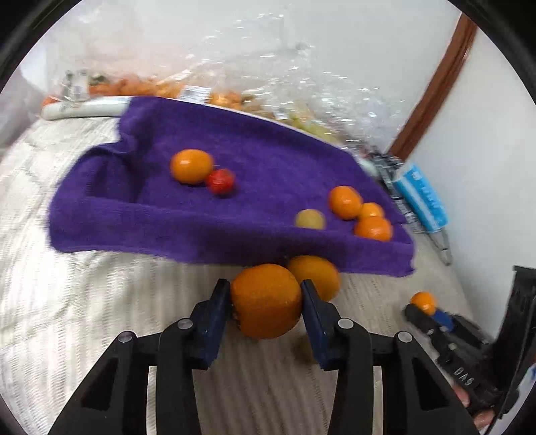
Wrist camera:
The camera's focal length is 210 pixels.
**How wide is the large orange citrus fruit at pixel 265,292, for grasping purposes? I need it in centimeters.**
I'd estimate 3.5 cm.

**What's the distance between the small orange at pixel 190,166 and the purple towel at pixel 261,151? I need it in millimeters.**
About 130 mm apart.

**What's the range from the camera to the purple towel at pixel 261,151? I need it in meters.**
About 0.262 m.

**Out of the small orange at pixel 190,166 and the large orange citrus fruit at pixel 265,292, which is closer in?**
the large orange citrus fruit

